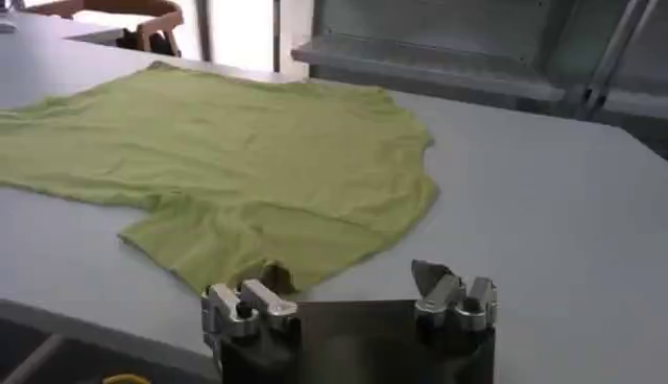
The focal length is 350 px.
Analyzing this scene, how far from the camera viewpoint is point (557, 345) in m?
0.230

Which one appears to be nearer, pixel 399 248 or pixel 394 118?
pixel 399 248

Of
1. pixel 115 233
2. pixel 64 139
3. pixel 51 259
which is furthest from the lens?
pixel 64 139

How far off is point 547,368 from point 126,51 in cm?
88.9

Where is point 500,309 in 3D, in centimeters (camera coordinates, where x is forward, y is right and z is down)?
(25.1, 11.8, 8.0)

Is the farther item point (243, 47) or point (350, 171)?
point (243, 47)

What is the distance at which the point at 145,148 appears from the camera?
391mm

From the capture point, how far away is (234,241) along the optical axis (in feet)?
0.900

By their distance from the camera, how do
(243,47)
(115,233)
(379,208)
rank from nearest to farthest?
(115,233)
(379,208)
(243,47)

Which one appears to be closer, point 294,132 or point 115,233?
point 115,233

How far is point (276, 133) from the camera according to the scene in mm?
458

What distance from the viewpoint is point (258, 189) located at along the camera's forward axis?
1.122 feet

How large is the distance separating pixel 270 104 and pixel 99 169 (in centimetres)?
26.9

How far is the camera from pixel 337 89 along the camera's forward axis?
2.096 feet

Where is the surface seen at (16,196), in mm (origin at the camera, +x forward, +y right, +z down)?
(303, -284, -2)

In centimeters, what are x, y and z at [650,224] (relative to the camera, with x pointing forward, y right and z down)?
(36.4, 33.3, 2.8)

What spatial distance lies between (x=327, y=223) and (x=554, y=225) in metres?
0.231

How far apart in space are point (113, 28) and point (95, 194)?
0.859 metres

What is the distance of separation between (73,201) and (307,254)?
0.712 ft

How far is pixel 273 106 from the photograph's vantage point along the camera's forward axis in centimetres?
53.9

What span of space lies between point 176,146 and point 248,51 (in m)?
1.643

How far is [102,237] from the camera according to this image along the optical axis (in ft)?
0.896

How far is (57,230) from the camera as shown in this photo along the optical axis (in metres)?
0.275
